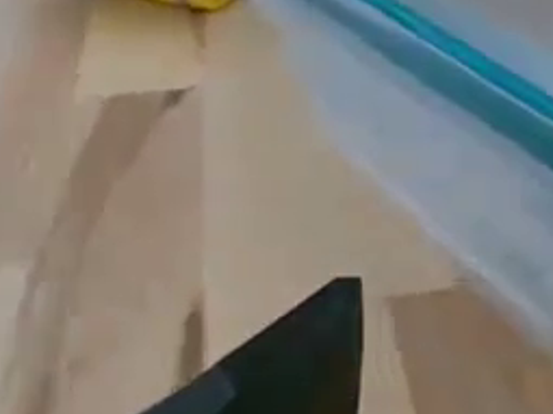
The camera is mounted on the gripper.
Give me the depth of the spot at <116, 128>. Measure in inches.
Approximately 10.1 inches
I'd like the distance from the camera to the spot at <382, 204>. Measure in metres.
Approximately 0.213 metres
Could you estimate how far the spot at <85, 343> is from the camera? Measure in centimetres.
Approximately 18.7 centimetres
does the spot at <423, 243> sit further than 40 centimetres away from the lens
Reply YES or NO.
NO
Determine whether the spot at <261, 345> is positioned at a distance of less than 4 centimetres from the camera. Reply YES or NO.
NO
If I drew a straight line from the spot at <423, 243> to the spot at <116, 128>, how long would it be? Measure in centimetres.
Approximately 11.8 centimetres
